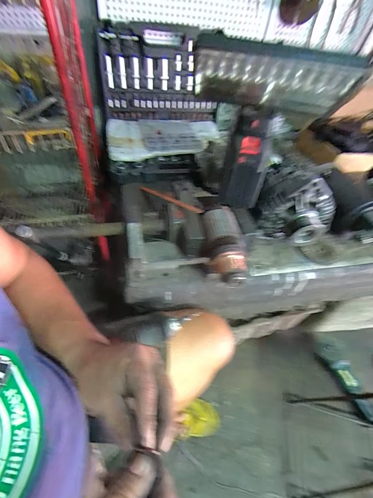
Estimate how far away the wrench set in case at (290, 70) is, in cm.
35.2
